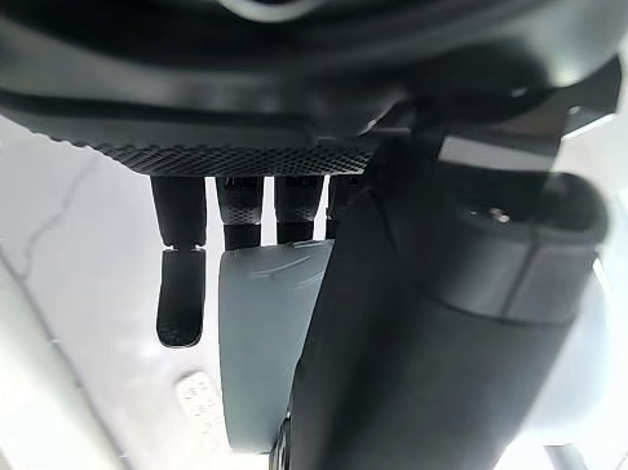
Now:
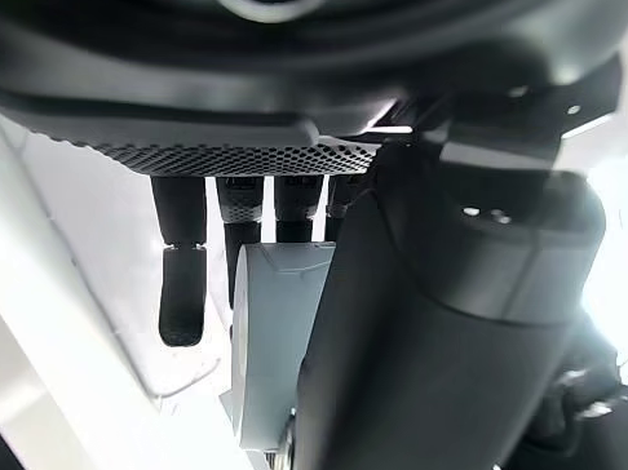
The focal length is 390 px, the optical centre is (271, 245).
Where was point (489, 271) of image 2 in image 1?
on the gripper
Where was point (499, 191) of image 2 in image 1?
on the gripper
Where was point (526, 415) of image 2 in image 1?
on the gripper
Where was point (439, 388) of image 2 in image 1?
on the gripper
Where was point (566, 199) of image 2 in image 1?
on the gripper
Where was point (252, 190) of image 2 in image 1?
on the gripper
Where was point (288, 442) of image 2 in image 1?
on the gripper
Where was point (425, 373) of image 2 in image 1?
on the gripper
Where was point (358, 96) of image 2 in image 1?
on the gripper
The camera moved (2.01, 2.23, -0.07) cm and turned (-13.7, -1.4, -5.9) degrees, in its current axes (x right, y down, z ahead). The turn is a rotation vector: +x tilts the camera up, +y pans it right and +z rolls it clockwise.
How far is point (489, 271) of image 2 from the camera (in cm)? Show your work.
Same point in image 1: it moves with the camera, so can't triangulate
Depth by eye ≈ 5.2 cm
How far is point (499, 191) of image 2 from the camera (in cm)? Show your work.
Same point in image 1: it moves with the camera, so can't triangulate
Depth by eye ≈ 5.3 cm
